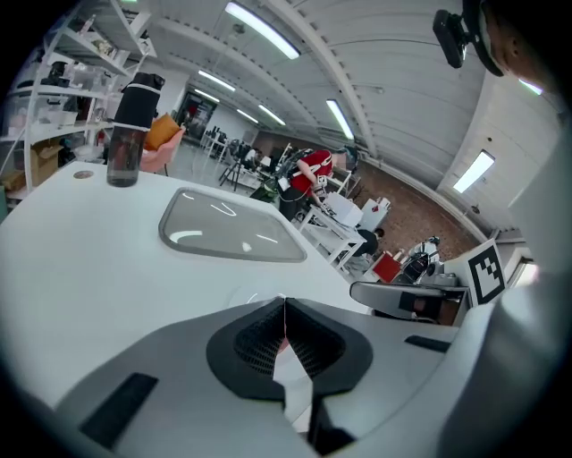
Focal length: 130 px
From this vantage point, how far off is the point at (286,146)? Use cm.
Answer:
459.9 cm.
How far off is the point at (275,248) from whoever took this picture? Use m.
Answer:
0.355 m.
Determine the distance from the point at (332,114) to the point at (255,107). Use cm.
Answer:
311.5 cm.
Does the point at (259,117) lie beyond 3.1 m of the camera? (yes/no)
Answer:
Yes.
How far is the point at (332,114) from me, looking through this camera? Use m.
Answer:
2.729 m.
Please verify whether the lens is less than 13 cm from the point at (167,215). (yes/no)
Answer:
No.
